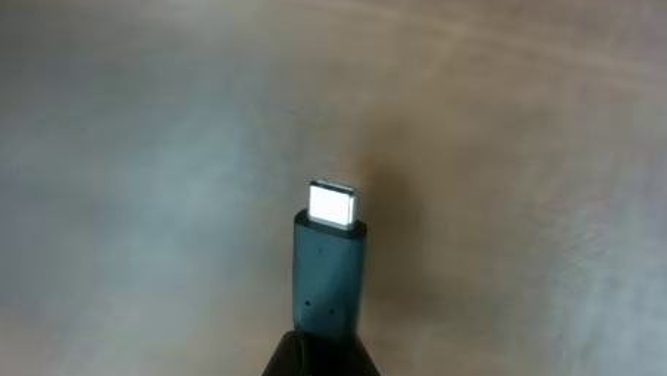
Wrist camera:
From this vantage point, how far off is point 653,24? 6.7 cm
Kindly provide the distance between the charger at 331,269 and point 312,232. 0.7 cm
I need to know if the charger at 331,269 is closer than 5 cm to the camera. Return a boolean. false
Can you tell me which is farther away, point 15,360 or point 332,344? point 15,360
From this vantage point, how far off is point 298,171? 9.1 cm
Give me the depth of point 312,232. 7.8 cm
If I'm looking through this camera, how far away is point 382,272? 9.9 cm
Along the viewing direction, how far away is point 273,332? 11.5 cm
